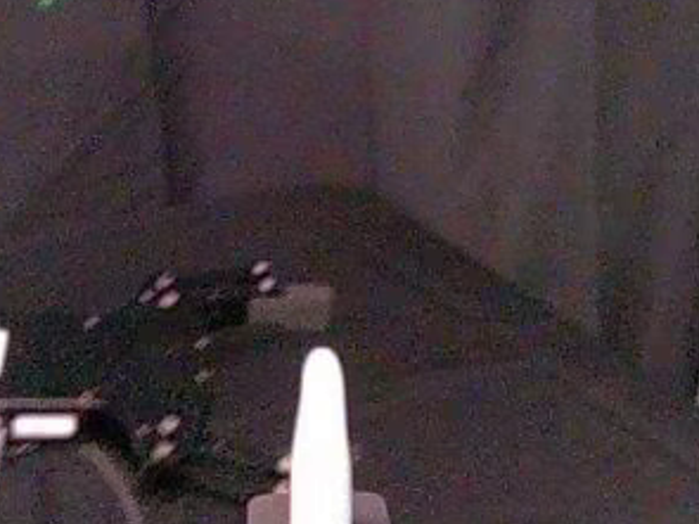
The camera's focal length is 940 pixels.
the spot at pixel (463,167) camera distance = 87 cm
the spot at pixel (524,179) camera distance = 87 cm
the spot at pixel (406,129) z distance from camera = 85 cm
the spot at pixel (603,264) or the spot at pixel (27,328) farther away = the spot at pixel (603,264)
